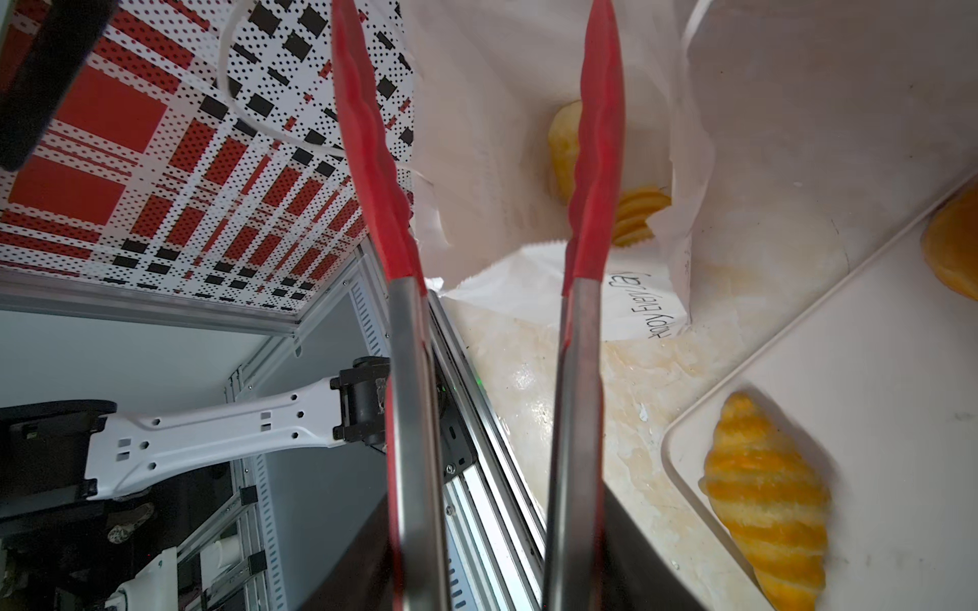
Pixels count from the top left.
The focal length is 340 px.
**Question:** Measure the sideways offset of the croissant from the jaws. A rough figure will do. Answer in a sentence.
**Answer:** Relative to the jaws, the side-to-side position of the croissant is 20 cm to the right.

**Question:** Ignoring left-right and up-down, how far ahead of the fingers along the approach axis is the croissant? A rough figure will do. Answer in a sentence.
**Answer:** The axial distance from the jaws to the croissant is 10 cm.

